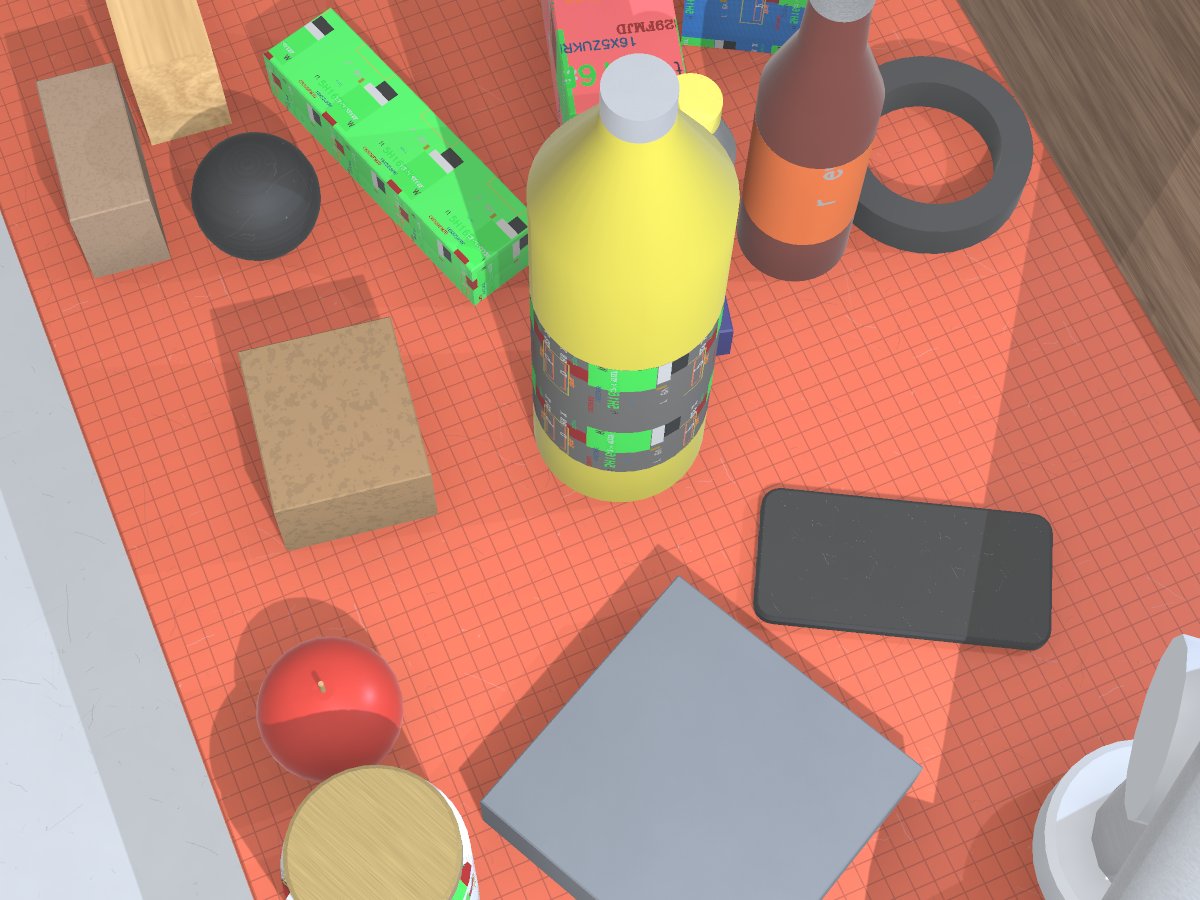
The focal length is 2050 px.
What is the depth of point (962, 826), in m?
0.979
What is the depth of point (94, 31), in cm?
114.8
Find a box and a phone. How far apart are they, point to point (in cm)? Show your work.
Box: pixel (338, 433), depth ≈ 99.5 cm
Phone: pixel (904, 569), depth ≈ 102.1 cm
Difference across the image ≈ 28.6 cm
Depth difference = 102.1 - 99.5 = 2.6 cm
Total distance = √(difference across the image² + depth difference²) = √(28.6² + 2.6²) = 28.7 cm
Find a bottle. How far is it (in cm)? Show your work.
Location: (627, 284)
Edge pixels: (529, 280), (728, 274)
Span in pixels = √((728 - 529)² + (280 - 274)²) = 199 px
Real span ≈ 8.6 cm
Depth = focal length · real span / span in pixels = 2050 · 8.6 / 199 = 88.6 cm
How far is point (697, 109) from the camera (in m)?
0.967
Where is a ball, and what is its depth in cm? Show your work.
Location: (256, 196)
Edge pixels: (210, 150), (301, 241)
Span in pixels = √((301 - 210)² + (241 - 150)²) = 129 px
Real span ≈ 6.5 cm
Depth = focal length · real span / span in pixels = 2050 · 6.5 / 129 = 103.3 cm
